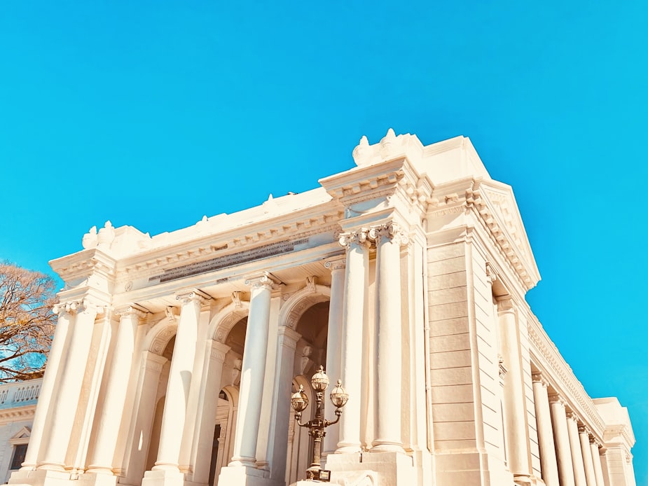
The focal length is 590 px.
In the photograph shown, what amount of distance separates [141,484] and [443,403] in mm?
10956

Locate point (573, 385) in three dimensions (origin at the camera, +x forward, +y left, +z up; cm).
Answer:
(3564, -1516, -866)

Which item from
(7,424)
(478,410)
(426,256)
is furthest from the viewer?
(7,424)

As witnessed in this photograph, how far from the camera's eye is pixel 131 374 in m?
22.2

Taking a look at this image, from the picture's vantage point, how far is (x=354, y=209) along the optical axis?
56.3ft

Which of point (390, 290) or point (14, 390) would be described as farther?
point (14, 390)

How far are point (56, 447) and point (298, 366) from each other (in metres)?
8.47

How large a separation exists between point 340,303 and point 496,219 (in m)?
5.89

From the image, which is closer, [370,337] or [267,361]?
[370,337]

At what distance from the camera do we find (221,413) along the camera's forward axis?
87.3 ft

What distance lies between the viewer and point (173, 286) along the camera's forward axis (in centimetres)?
2186

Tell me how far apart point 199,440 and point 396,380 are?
8.42 metres

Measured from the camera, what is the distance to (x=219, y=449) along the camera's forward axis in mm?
25544

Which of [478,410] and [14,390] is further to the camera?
[14,390]

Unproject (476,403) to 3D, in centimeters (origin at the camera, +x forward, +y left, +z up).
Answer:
(1488, -387, -405)

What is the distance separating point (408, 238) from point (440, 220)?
195cm

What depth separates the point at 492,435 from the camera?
15532 millimetres

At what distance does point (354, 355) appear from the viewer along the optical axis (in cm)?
1521

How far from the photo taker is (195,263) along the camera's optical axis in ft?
71.6

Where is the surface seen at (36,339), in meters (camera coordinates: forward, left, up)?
(34.15, 16.52, -5.53)

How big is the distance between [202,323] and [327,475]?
9.98m

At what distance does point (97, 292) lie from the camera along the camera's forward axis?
74.2ft

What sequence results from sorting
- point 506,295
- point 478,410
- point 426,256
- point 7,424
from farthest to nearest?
point 7,424
point 506,295
point 426,256
point 478,410
